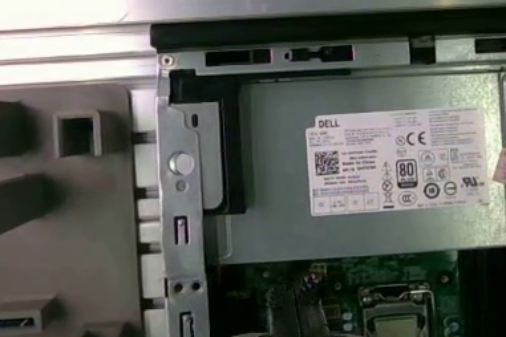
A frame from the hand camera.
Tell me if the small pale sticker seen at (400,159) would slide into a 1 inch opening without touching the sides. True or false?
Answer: False.
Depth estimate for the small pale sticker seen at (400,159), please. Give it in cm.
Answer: About 22.5 centimeters.
